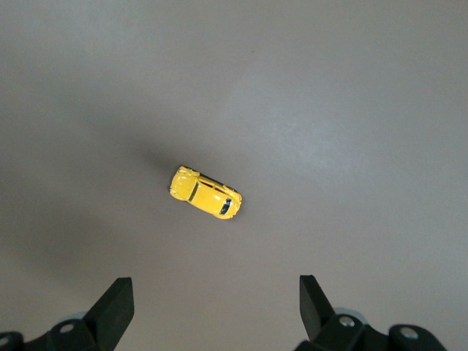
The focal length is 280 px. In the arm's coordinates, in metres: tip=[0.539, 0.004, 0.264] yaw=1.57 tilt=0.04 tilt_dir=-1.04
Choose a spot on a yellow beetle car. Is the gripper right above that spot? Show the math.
Yellow beetle car: at (212, 197)
Spot straight below the gripper: (232, 196)
Offset right in the picture ~ -0.027 m
Offset up in the picture ~ 0.001 m
Picture right, in the arm's axes = (cos(yaw), sin(yaw)) = (cos(1.57), sin(1.57)) = (0.001, 1.000)
Picture up, in the arm's axes = (-sin(yaw), cos(yaw)) = (-1.000, 0.001)
Move = offset right * picture right + offset up * picture up = -0.027 * (0.001, 1.000) + 0.001 * (-1.000, 0.001) = (-0.001, -0.027) m
Target = tip + move = (0.539, 0.004) + (-0.001, -0.027) = (0.538, -0.023) m
Distance to move = sqrt((-0.001)**2 + (-0.027)**2) = 0.027 m
Lined up (within 0.02 m)? 0.027 >= 0.02, so no
